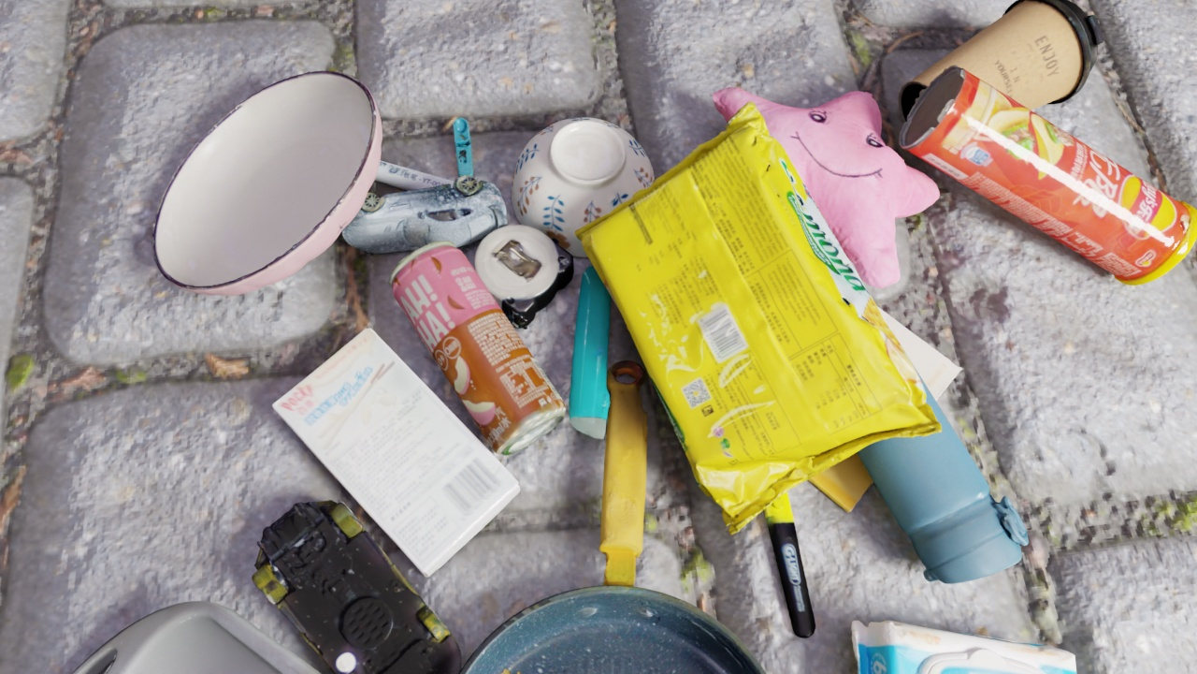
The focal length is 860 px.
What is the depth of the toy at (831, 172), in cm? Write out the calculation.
Edge pixels: (725, 88), (894, 285)
Actual span ≈ 20.1 cm
Apparent span = √((894 − 725)² + (285 − 88)²) = 260 px
Distance = focal length × actual span ÷ apparent span = 860 × 20.1 ÷ 260 = 66.5 cm
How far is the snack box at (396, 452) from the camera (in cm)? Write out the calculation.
Edge pixels: (320, 364), (475, 535)
Actual span ≈ 15.6 cm
Apparent span = √((475 − 320)² + (535 − 364)²) = 231 px
Distance = focal length × actual span ÷ apparent span = 860 × 15.6 ÷ 231 = 58.1 cm
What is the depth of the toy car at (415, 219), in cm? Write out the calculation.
Edge pixels: (342, 237), (505, 203)
Actual span ≈ 12.3 cm
Apparent span = √((505 − 342)² + (237 − 203)²) = 167 px
Distance = focal length × actual span ÷ apparent span = 860 × 12.3 ÷ 167 = 63.3 cm
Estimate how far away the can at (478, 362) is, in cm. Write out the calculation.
Edge pixels: (413, 251), (536, 439)
Actual span ≈ 15.4 cm
Apparent span = √((536 − 413)² + (439 − 251)²) = 225 px
Distance = focal length × actual span ÷ apparent span = 860 × 15.4 ÷ 225 = 58.9 cm
